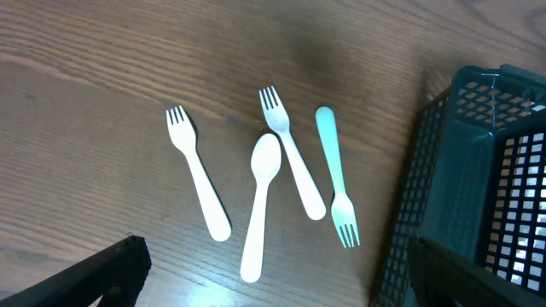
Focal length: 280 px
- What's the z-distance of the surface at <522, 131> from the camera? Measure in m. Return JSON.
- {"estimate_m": 0.302}
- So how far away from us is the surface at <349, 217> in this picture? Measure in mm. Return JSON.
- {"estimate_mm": 312}
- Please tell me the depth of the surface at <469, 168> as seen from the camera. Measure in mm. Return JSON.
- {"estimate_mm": 330}
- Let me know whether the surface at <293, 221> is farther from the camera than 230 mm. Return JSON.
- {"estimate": true}
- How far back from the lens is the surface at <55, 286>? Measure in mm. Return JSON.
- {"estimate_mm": 61}
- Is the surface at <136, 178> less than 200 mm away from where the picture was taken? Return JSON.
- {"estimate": false}
